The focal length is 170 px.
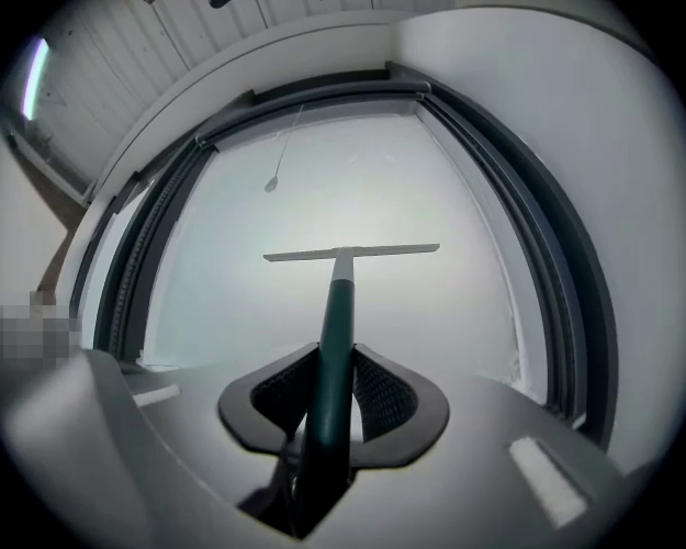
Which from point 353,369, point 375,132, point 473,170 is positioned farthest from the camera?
point 375,132

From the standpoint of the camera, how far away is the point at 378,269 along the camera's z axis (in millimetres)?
236

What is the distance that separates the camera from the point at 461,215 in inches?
9.88

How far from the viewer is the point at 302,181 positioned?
0.33 m

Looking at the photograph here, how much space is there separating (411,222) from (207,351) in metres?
0.40

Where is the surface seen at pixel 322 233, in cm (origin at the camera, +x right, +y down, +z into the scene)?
(-3.5, -6.8, 26.9)

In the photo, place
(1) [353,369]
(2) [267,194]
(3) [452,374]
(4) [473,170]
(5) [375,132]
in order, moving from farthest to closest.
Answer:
1. (5) [375,132]
2. (2) [267,194]
3. (4) [473,170]
4. (3) [452,374]
5. (1) [353,369]

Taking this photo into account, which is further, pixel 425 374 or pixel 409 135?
pixel 409 135

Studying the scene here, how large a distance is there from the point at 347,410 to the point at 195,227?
49.0 cm

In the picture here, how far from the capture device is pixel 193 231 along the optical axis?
327mm

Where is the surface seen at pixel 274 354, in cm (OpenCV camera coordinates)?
(-9.3, 11.0, 20.9)

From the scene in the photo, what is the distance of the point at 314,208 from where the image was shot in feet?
0.96

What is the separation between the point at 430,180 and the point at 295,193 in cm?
27.7

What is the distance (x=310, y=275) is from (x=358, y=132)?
430mm

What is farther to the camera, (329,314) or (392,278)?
(392,278)

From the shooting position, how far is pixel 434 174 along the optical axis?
0.956ft

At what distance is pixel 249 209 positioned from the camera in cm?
31.8

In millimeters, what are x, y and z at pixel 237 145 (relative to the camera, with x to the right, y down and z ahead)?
(-390, -473, 455)

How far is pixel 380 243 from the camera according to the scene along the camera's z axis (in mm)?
250

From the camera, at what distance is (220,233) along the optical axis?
0.31 metres

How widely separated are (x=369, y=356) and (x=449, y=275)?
7.72 inches

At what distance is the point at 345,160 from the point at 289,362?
39.8cm

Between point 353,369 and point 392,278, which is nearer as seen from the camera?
point 353,369
